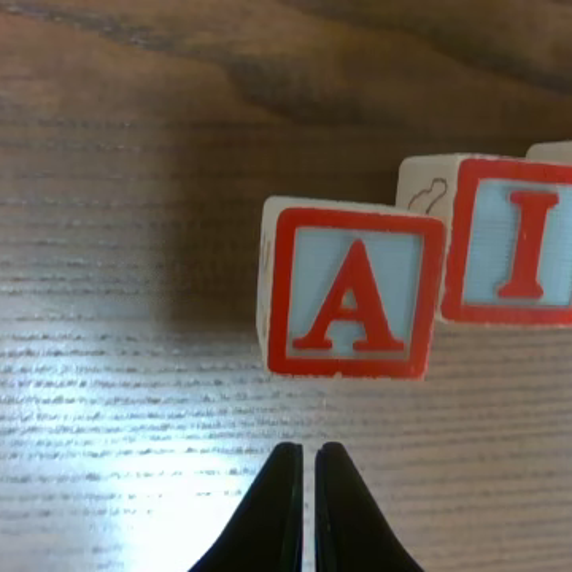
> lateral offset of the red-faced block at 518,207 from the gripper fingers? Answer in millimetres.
Right: 38 mm
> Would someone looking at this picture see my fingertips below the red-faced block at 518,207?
Yes
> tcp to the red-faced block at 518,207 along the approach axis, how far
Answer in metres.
0.016 m
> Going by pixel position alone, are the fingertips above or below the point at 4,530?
Above
